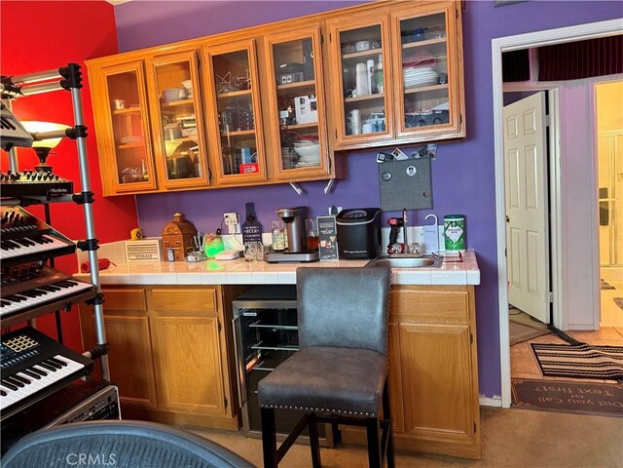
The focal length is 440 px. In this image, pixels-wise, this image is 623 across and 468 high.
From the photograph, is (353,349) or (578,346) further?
(578,346)

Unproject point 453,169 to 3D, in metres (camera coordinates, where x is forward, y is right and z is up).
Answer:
(2.63, 0.85, 0.39)

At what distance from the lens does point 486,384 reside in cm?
269

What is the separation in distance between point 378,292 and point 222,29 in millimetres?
2145

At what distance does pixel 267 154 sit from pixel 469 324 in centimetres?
150

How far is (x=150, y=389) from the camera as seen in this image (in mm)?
2613

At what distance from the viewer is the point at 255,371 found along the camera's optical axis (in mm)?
2463

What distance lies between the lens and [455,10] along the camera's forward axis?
2.27 meters

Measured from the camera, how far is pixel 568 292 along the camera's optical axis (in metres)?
3.78

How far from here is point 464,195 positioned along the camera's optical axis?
104 inches

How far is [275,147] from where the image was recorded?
8.69ft

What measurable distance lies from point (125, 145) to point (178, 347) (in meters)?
1.42

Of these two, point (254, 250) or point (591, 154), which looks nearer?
point (254, 250)

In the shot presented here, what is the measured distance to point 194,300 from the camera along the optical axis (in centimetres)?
247

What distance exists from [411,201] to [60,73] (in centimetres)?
196

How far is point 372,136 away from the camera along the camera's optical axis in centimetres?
247

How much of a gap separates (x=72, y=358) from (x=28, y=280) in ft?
1.22

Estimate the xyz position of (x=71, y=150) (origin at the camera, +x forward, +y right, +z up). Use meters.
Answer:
(2.80, -1.53, 0.53)

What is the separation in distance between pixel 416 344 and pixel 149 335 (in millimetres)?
1523

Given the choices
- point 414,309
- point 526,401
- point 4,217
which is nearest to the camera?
point 4,217

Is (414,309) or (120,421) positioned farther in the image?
(414,309)

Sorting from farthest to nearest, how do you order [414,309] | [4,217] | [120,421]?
[414,309] > [4,217] > [120,421]

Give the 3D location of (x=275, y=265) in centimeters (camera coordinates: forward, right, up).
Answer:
(256, -21, -18)
